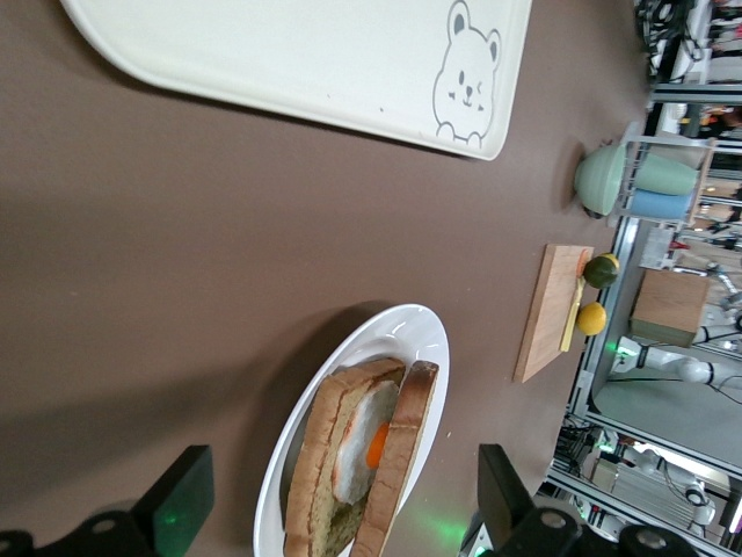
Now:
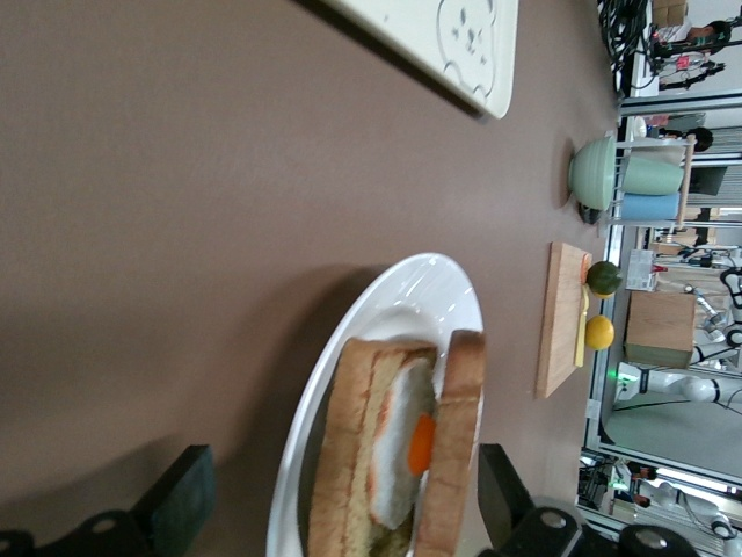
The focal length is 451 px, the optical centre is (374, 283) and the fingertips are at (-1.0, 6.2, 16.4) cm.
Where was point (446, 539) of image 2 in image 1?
[382, 522]
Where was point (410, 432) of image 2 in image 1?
[370, 439]
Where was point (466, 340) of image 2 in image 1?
[417, 380]
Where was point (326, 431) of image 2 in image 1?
[304, 439]
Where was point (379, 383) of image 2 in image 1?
[346, 408]
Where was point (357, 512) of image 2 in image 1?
[323, 495]
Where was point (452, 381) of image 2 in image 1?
[400, 412]
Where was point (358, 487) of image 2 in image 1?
[325, 479]
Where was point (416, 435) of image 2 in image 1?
[374, 441]
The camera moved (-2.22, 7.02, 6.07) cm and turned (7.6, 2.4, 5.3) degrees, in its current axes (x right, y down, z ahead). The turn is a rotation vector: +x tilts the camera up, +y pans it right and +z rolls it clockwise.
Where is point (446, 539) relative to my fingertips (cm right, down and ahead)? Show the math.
Match in image 1: (382, 522)
Lens distortion: small
Without the rotation = (382, 522) rotated by (-7.6, -2.4, -5.3) degrees = (390, 604)
Disparity in y = 604 - 539 = 65 px
Pixels from centre = 604 - 283 = 321 px
Depth = (focal length * move down - pixels from centre * move ahead) / disparity = (451 * 7.02 - 321 * 6.07) / 65 = (3166.02 - 1948.47) / 65 = 1217.55 / 65 = 18.7 cm
Right of the camera = (x - centre x) * depth / focal length = (446 - 374) * 18.7 / 451 = 3.0 cm
Down from the camera = (y - centre y) * depth / focal length = (539 - 283) * 18.7 / 451 = 10.6 cm
Offset = (right, down, depth) - fingertips = (3.0, 10.6, 18.7) - (-1.0, 6.2, 16.4) = (4.0, 4.4, 2.3) cm
Between the fingers? no
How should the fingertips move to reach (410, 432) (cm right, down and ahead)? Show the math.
Match in image 1: (370, 439)
Lens distortion: small
Without the rotation = (370, 439) rotated by (-7.6, -2.4, -5.3) degrees = (368, 510)
Disparity in y = 510 - 432 = 78 px
Pixels from centre = 510 - 283 = 227 px
Depth = (focal length * move down - pixels from centre * move ahead) / disparity = (451 * 7.02 - 227 * 6.07) / 78 = (3166.02 - 1377.89) / 78 = 1788.13 / 78 = 22.9 cm
Right of the camera = (x - centre x) * depth / focal length = (410 - 374) * 22.9 / 451 = 1.8 cm
Down from the camera = (y - centre y) * depth / focal length = (432 - 283) * 22.9 / 451 = 7.6 cm
Offset = (right, down, depth) - fingertips = (1.8, 7.6, 22.9) - (-1.0, 6.2, 16.4) = (2.8, 1.4, 6.5) cm
Between the fingers? no
